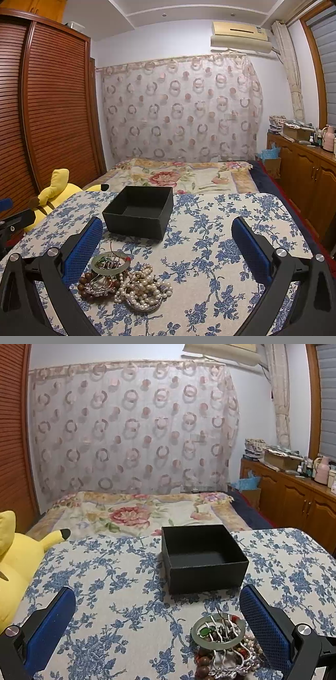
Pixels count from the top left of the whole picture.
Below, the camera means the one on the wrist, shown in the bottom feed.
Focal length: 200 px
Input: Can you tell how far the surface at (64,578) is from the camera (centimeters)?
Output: Approximately 32 centimeters.
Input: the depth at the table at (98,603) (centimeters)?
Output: I'd estimate 28 centimeters.
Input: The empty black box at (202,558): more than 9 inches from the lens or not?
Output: Yep.
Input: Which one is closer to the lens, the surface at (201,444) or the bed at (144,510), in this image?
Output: Looks like the bed at (144,510).
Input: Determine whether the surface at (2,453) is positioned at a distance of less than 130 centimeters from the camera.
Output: Yep.
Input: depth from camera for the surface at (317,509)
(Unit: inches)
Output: The surface at (317,509) sits about 49 inches away.
